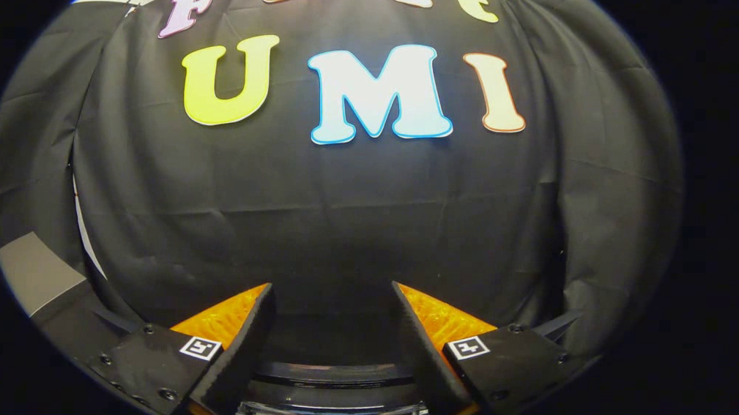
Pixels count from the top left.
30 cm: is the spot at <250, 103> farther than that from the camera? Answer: Yes
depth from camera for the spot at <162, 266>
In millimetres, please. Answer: 534 mm
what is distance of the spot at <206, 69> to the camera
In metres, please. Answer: 0.469 m
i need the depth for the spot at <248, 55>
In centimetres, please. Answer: 48.5 cm
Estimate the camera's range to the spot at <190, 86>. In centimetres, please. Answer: 46.9 cm
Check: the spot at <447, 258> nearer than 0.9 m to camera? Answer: Yes
